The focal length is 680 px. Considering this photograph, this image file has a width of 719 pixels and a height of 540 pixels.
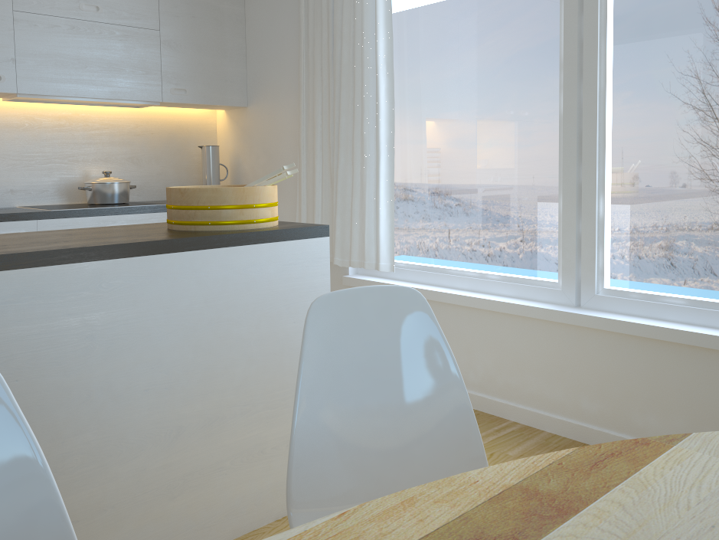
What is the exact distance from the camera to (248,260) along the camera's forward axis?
6.87ft

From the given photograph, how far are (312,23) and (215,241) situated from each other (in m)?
2.15

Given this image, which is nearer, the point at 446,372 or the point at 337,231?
the point at 446,372

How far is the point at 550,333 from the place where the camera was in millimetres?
2908

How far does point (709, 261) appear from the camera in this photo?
249 cm

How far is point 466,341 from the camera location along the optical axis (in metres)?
3.25

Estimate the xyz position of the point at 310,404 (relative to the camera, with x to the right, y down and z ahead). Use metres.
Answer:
(-0.09, 0.25, 1.30)

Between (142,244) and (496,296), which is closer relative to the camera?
(142,244)

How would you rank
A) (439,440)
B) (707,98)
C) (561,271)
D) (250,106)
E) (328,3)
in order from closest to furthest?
(439,440), (707,98), (561,271), (328,3), (250,106)

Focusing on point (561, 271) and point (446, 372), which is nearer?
point (446, 372)

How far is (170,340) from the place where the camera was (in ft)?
6.37

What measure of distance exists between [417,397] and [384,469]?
155mm

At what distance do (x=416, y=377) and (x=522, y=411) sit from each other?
5.90 ft

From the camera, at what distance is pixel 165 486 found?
6.51 feet

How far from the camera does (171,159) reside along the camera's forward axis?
14.6 ft

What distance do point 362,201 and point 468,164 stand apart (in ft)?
1.95

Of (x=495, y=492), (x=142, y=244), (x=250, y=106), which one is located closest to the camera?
(x=495, y=492)

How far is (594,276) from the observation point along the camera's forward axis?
2.79 m

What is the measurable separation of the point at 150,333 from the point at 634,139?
1938mm

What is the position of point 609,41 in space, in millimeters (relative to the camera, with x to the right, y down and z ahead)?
(999, -909, 2646)

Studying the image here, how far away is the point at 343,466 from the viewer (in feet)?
4.35

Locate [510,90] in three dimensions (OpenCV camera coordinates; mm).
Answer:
(681, -808, 3008)

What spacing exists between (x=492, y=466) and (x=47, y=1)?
3510 mm
